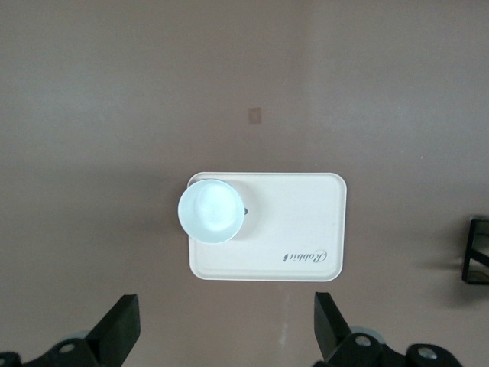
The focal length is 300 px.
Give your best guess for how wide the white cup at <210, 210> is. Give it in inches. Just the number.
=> 4.7
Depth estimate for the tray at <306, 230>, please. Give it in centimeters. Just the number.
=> 58.4
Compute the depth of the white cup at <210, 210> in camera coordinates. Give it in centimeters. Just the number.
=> 56.6
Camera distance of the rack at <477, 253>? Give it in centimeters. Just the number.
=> 54.9
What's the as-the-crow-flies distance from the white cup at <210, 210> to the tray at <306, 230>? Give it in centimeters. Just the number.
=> 19.1
